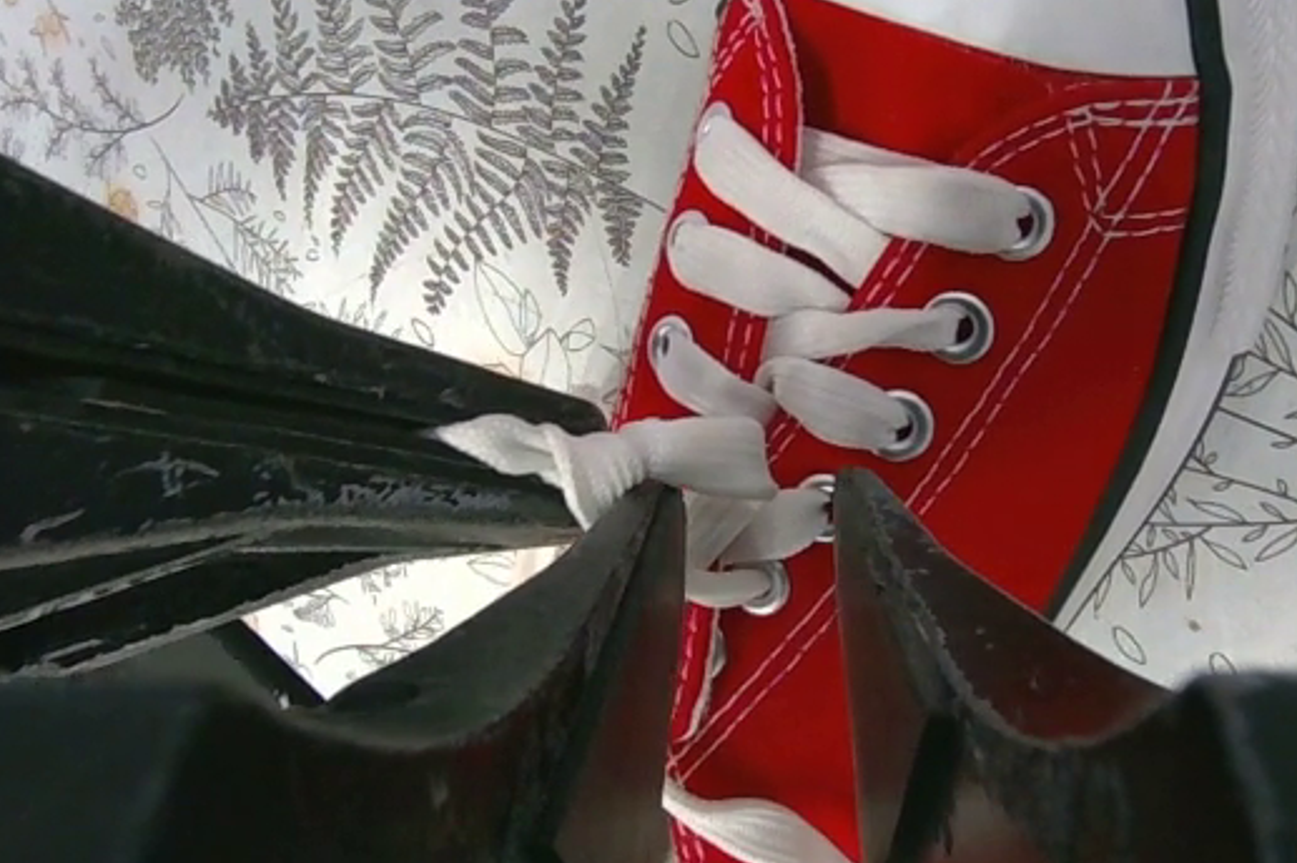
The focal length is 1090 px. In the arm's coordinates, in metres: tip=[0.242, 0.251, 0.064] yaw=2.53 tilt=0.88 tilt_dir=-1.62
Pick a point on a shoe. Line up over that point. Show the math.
Shoe: pixel (962, 287)
Spot straight below the gripper: (757, 489)
Offset right in the picture ≈ 0.023 m
Offset up in the picture ≈ 0.027 m
Picture right, in the arm's axes = (cos(yaw), sin(yaw)) = (cos(2.53), sin(2.53)) = (-0.819, 0.574)
Picture up, in the arm's axes = (-sin(yaw), cos(yaw)) = (-0.574, -0.819)
Move = offset right * picture right + offset up * picture up = 0.023 * (-0.819, 0.574) + 0.027 * (-0.574, -0.819) = (-0.034, -0.009) m
New position = tip + move = (0.242, 0.251) + (-0.034, -0.009) = (0.208, 0.242) m
Length of the move = sqrt((-0.034)^2 + (-0.009)^2) = 0.035 m
Lined up already (within 0.02 m)? 0.035 >= 0.02, so no
